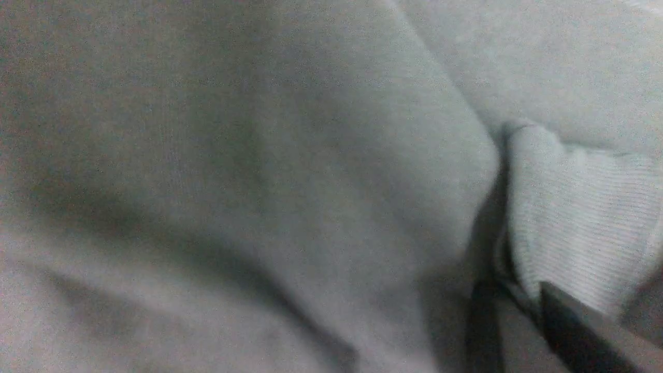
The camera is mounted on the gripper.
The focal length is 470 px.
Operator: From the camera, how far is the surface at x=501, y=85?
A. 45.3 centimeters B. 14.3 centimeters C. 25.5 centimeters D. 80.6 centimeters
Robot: B.
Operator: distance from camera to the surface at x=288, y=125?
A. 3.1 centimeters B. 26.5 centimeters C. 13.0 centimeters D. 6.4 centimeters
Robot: C.
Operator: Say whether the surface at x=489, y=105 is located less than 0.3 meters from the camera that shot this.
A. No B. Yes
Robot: B.
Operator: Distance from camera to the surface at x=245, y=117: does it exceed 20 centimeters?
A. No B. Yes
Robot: A.
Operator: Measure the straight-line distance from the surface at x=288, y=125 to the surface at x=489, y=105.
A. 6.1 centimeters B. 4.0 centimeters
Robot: A.
